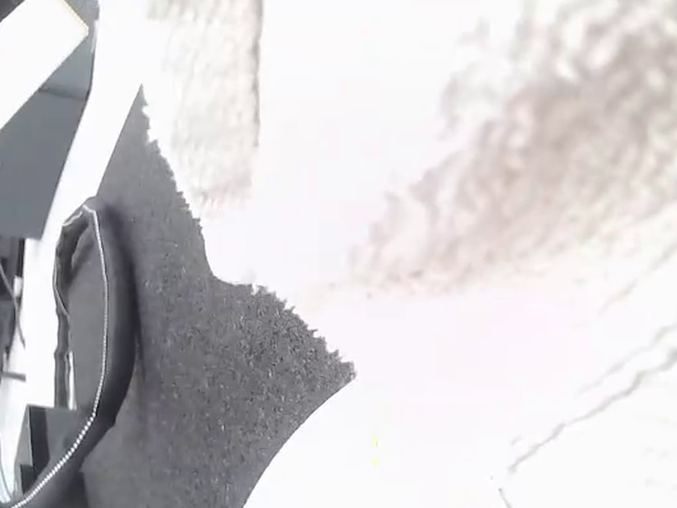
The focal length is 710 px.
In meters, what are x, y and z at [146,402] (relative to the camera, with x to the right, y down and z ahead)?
(-0.080, 0.061, 0.278)

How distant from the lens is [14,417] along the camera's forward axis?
0.81m

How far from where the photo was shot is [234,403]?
0.668ft

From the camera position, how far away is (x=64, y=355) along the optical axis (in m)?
0.48

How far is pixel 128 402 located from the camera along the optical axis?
0.30 meters

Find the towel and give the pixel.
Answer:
(641, 376)

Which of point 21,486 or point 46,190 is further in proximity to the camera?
point 46,190

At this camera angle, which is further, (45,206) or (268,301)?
(45,206)

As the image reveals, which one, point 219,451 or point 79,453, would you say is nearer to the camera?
point 219,451

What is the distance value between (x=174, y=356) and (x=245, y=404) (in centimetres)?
6.6

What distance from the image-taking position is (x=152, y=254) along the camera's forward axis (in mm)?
294

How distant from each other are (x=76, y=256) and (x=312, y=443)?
353 mm

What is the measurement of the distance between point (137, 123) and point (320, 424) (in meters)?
0.27

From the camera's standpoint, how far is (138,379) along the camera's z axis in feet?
0.95

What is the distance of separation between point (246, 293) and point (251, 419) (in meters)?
0.04

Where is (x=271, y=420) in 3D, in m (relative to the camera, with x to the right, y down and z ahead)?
(-0.018, 0.044, 0.183)

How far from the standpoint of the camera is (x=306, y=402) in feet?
0.56

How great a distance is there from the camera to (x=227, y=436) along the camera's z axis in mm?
205
